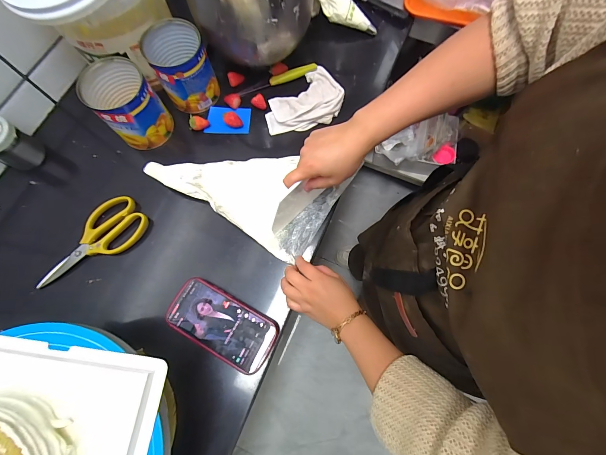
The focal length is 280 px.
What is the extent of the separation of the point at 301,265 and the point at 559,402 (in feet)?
1.09

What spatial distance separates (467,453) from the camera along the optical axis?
24.0cm

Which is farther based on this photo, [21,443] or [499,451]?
[21,443]

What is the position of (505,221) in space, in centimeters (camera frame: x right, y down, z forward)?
(14.5, -0.4, 20.2)

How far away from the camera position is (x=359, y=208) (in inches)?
52.18

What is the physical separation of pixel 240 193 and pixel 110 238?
0.771 feet

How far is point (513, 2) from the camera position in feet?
0.87

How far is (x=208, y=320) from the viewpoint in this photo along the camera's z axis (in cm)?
43.5

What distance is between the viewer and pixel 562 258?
0.517 ft

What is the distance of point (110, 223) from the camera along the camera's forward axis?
487 millimetres

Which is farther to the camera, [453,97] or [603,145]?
[453,97]

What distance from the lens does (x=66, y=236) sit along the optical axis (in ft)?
2.32

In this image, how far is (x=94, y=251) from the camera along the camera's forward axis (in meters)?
0.47

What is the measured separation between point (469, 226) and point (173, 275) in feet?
4.19

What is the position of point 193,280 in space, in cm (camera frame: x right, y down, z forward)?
(-17.4, 8.4, 45.2)

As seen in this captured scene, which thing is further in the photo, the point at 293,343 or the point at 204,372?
the point at 293,343

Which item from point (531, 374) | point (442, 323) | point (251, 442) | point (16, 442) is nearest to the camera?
point (531, 374)

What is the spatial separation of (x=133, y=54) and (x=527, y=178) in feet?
1.96

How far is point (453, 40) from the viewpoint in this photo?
0.32 metres

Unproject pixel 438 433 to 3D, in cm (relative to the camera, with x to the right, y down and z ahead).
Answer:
(12.5, 18.9, 26.1)

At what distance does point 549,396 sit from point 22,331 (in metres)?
0.49

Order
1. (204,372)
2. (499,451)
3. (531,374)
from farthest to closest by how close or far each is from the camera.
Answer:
(204,372) → (499,451) → (531,374)

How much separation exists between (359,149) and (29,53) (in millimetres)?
603
